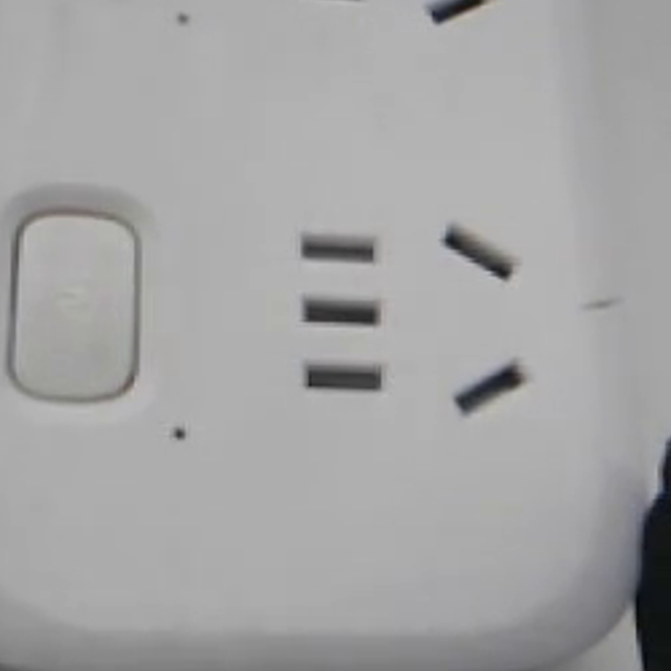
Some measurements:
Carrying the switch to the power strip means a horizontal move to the right in the frame.
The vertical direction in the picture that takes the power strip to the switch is up.
